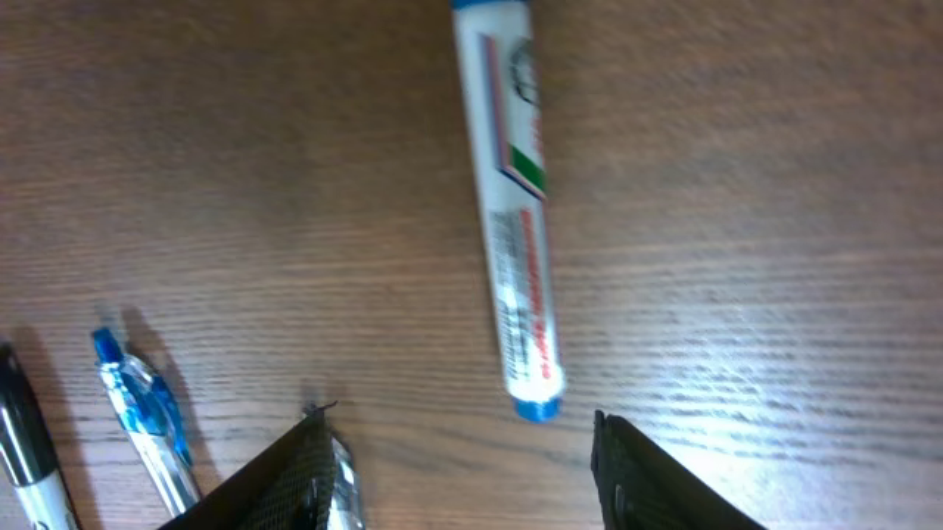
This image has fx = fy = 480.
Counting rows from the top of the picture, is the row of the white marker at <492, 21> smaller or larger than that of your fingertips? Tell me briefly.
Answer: The row number is smaller for the white marker at <492, 21>.
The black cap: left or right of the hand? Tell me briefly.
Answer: Left.
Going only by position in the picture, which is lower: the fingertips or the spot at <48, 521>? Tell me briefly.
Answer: The spot at <48, 521> is lower in the picture.
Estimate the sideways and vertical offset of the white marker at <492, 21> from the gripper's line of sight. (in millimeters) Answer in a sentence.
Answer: Shift it 5 mm right and 76 mm up.
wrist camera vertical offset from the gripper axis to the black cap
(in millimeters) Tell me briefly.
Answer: About 59 mm down.
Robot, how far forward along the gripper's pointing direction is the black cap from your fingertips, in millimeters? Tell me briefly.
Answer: Around 53 mm forward.
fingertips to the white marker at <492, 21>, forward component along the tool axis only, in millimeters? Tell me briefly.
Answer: Around 37 mm forward.
